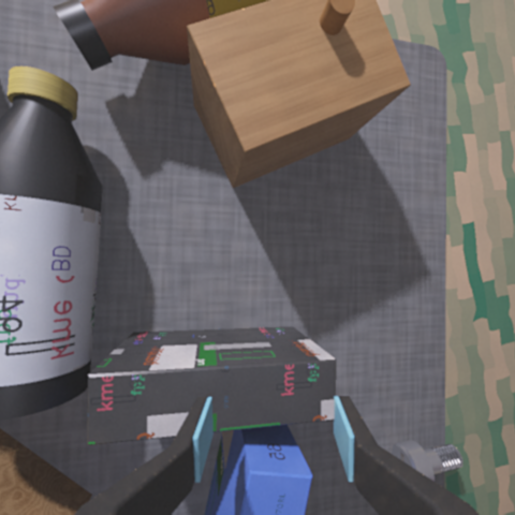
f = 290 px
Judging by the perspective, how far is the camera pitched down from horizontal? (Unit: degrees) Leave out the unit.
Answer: 80
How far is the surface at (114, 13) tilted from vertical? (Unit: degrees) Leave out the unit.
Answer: 54
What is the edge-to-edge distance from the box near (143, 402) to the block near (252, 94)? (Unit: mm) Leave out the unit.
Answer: 100
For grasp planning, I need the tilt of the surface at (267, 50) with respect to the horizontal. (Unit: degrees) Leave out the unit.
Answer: 0
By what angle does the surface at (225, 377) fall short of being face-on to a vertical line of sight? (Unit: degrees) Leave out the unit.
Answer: 0
